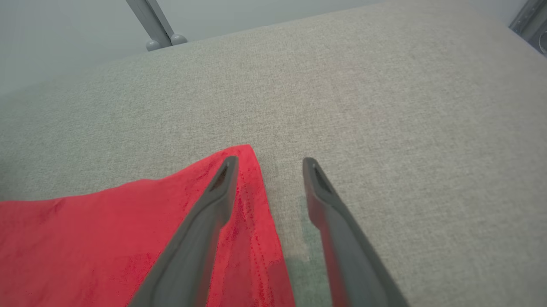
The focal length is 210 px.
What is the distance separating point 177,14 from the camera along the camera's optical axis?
1.647ft

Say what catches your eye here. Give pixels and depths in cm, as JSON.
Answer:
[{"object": "garment", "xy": [105, 231], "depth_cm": 14.4}, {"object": "grey bench", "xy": [386, 107], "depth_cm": 18.2}]

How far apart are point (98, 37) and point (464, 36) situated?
743mm

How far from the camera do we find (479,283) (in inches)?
4.59

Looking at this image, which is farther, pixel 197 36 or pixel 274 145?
pixel 197 36

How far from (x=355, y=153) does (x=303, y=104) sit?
65mm

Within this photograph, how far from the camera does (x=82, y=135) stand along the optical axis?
0.704 ft

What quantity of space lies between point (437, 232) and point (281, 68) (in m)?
0.196

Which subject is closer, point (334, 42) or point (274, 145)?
point (274, 145)

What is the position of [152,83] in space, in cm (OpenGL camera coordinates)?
(-14.3, 8.3, -24.6)

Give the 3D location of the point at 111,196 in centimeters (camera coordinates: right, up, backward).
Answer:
(-12.6, -3.3, -16.1)

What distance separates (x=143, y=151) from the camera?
0.191 m

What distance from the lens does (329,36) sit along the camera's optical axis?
25.1 centimetres

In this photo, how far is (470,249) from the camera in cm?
12.5

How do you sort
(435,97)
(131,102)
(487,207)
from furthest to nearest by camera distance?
(131,102), (435,97), (487,207)

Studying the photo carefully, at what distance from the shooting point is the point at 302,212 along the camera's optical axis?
0.147 meters

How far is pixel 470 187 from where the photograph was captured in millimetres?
142

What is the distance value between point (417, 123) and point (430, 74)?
0.215 feet
